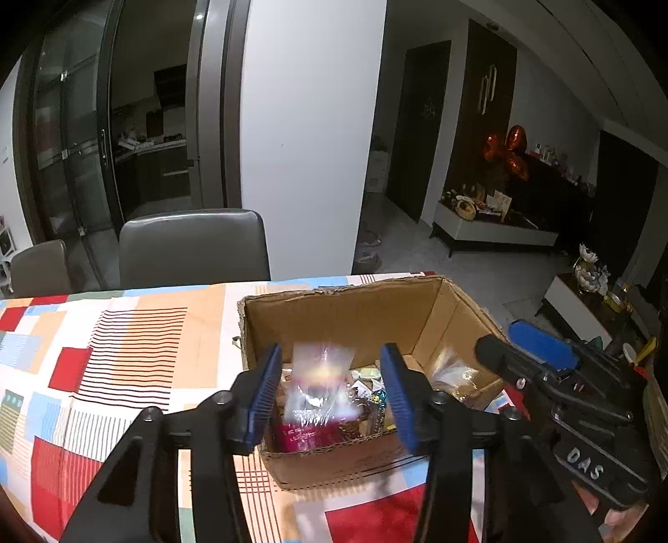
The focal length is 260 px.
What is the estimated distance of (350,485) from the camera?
21.9 cm

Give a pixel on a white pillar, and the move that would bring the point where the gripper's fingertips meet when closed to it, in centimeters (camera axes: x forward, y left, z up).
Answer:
(309, 137), offset (87.2, 9.6, 68.4)

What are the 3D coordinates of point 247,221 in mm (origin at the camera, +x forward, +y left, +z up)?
(504, 174, 130)

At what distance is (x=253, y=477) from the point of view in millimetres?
216

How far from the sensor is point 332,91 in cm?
88.4

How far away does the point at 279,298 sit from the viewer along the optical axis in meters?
0.238

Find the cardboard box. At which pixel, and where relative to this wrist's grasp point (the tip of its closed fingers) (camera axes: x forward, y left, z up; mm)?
(358, 455), offset (26, -20, -90)

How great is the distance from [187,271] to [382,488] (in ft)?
1.744

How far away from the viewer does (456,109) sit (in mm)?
1701

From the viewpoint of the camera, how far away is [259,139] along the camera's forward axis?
0.961 metres

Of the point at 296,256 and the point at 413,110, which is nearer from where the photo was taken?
the point at 296,256

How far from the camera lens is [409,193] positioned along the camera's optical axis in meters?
2.771

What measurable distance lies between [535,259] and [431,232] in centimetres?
152.8

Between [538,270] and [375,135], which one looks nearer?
[538,270]

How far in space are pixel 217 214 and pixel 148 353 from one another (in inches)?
12.45

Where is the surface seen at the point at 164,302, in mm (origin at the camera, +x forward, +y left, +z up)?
(410, 315, -35)

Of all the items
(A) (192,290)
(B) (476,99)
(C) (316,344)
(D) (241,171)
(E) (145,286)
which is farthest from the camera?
(B) (476,99)

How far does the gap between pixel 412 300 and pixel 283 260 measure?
1.161 m

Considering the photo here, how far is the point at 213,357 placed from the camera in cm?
34.0
